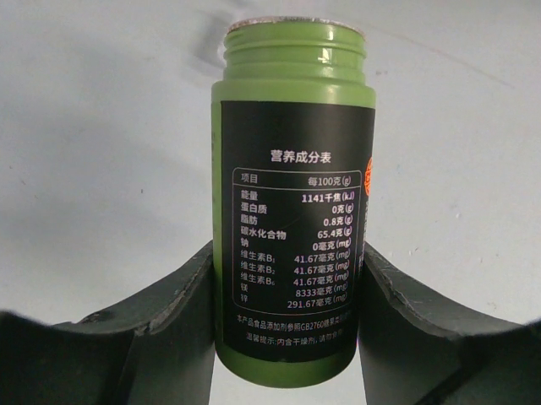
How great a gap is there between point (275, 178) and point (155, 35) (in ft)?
0.76

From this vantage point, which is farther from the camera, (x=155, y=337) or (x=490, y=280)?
(x=490, y=280)

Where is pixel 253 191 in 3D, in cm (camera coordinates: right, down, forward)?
(-0.4, -0.3, 9.4)

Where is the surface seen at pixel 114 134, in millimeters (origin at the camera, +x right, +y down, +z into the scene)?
(-112, -49, 270)

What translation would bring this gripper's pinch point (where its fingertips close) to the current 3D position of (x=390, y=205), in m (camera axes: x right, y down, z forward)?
(0.073, -0.017, 0.096)

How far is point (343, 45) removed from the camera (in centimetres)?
9.1

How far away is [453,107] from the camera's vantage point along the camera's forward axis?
0.805ft

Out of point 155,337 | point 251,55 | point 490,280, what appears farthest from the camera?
point 490,280

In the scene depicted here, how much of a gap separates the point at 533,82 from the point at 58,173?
1.131 feet

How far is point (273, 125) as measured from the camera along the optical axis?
89 mm

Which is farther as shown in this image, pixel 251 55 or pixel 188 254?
pixel 188 254

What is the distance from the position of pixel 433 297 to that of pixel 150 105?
241 mm

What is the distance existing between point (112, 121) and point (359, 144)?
0.23 m

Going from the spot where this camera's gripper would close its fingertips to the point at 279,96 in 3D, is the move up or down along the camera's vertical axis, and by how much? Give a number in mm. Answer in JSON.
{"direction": "up", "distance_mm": 45}

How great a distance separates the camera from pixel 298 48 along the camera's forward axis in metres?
0.09

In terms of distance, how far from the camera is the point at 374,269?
108 millimetres

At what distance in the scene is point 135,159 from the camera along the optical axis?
26.7 centimetres

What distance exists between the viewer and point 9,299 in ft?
0.88

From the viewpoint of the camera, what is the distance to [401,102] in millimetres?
249

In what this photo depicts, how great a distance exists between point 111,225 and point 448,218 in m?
0.23

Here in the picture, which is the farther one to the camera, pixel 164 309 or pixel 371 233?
pixel 371 233

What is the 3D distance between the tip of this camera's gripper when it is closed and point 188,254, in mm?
128

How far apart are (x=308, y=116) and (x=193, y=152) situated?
0.612 ft

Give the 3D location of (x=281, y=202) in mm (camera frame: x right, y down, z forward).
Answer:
(3, 0, 92)

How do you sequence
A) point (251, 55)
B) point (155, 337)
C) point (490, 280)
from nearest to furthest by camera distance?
point (155, 337)
point (251, 55)
point (490, 280)

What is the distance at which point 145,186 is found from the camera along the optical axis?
0.868 ft

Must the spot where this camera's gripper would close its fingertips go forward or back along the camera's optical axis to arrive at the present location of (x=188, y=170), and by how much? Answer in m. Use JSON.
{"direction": "forward", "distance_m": 0.113}
